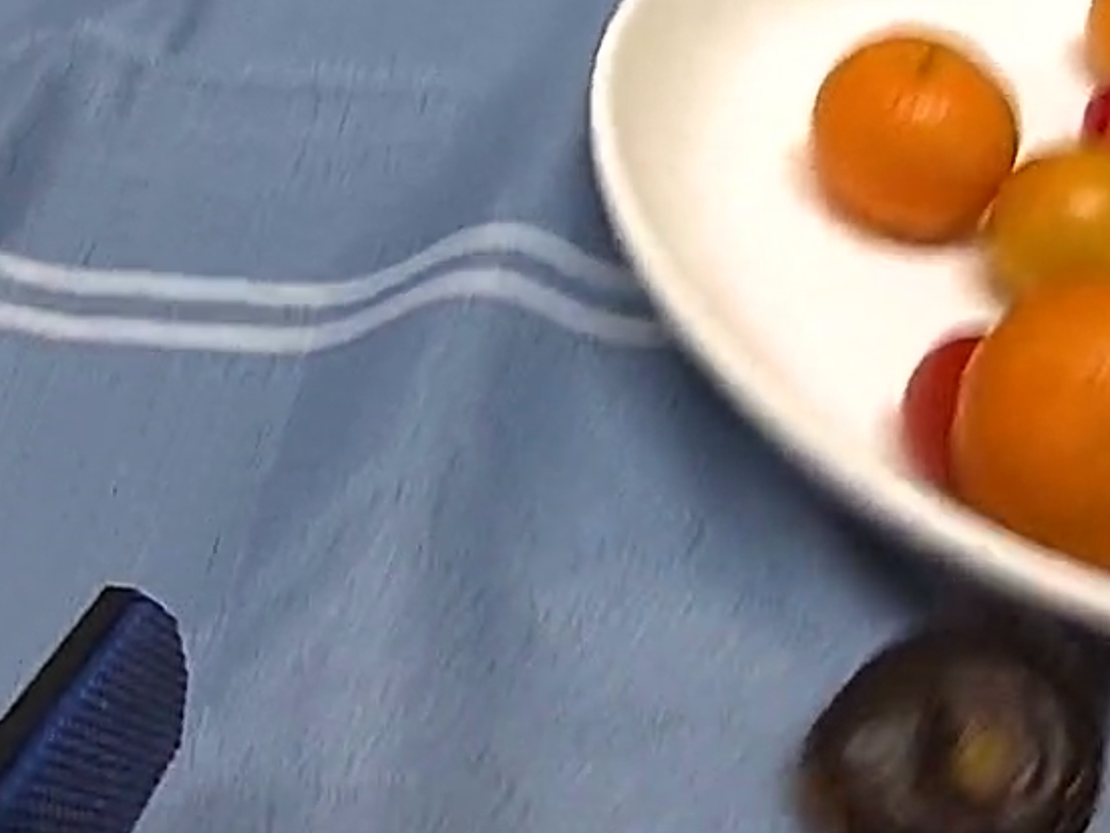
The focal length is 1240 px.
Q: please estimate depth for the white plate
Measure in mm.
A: 249 mm
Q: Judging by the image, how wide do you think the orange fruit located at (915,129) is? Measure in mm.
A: 43 mm
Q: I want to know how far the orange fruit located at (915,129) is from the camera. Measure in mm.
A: 248 mm
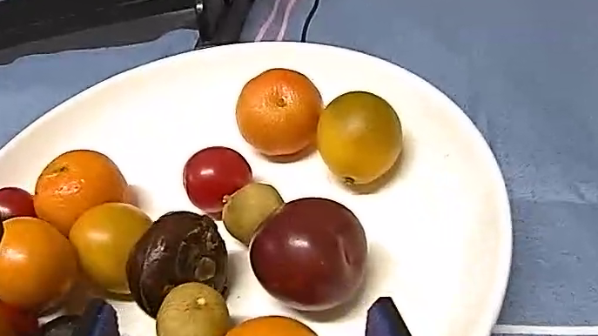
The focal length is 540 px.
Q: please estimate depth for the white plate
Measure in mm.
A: 204 mm
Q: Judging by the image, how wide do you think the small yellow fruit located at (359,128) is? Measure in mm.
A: 37 mm
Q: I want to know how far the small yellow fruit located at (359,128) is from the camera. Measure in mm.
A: 223 mm
